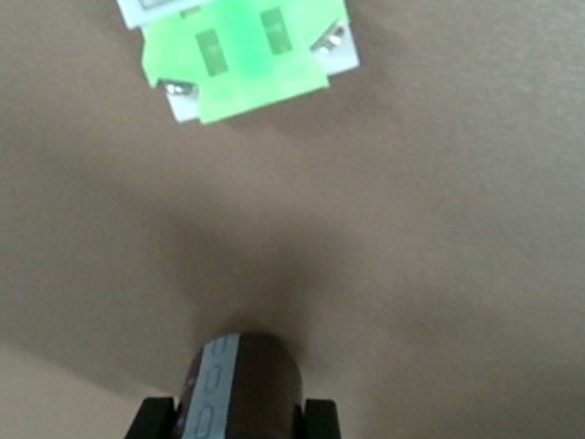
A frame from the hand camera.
The spot at (x=6, y=253) is at a depth of 0.159 meters.
The distance between the camera and the spot at (x=153, y=133) comes out to 0.146 meters.
The straight-line distance between the spot at (x=517, y=241) and the spot at (x=153, y=133) is 0.086 meters.
